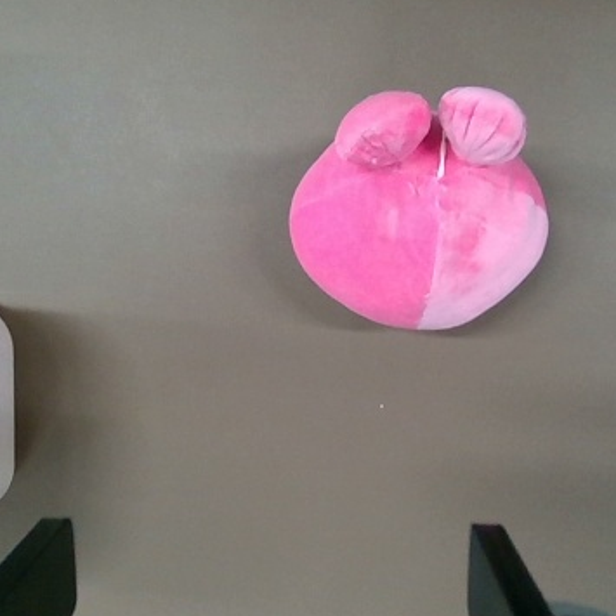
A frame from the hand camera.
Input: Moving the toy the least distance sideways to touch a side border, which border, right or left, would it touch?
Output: Right.
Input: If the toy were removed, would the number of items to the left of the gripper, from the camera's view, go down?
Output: No.
